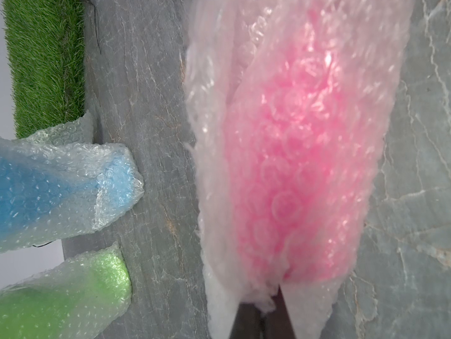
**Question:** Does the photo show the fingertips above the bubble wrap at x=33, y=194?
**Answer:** No.

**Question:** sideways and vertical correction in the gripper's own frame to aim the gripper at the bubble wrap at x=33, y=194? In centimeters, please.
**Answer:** 22.7 centimeters left, then 3.1 centimeters down.

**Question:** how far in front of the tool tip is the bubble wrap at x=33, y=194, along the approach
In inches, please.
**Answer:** About 4.6 inches.

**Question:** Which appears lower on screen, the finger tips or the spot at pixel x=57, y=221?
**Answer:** The finger tips.

